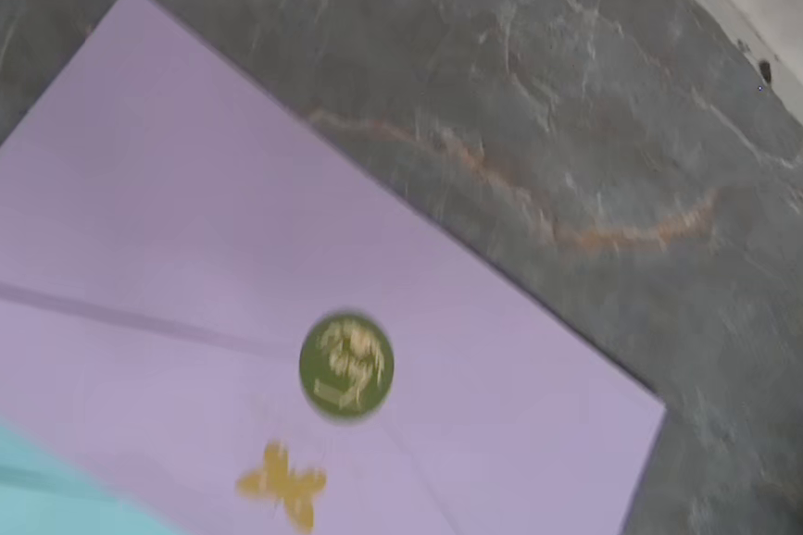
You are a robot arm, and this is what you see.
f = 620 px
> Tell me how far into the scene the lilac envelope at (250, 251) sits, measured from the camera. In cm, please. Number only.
18.4
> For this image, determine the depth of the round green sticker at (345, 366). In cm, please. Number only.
19.0
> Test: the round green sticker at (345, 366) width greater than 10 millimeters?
yep
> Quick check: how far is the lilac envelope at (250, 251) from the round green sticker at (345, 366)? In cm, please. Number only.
4.4
